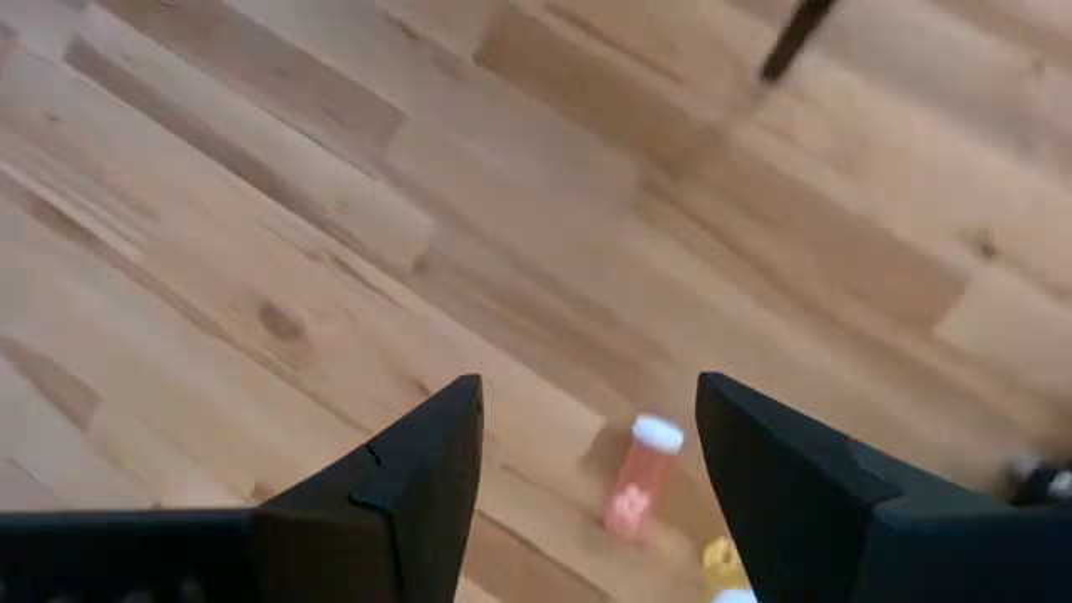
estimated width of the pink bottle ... 2.5 cm.
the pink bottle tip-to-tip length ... 7.4 cm.
